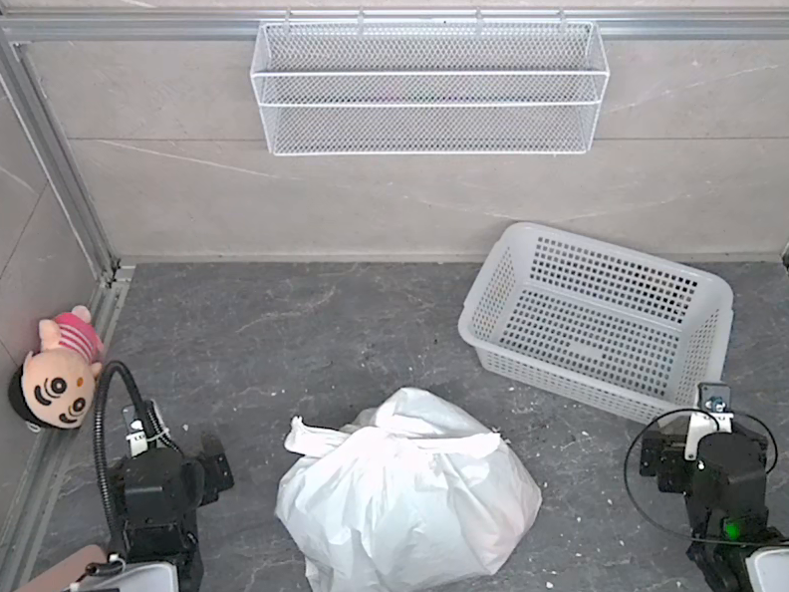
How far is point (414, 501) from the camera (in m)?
0.731
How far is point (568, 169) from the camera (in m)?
1.143
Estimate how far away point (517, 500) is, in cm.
84.9
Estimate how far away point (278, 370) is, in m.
1.091
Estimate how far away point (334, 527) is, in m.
0.742
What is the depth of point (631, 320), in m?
1.145
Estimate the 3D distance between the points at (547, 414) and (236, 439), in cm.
44.2
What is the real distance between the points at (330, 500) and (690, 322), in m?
0.661
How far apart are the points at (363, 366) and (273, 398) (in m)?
0.141
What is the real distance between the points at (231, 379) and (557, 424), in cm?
48.3
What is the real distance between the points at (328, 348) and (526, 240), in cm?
35.4
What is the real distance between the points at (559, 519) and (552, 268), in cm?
40.5
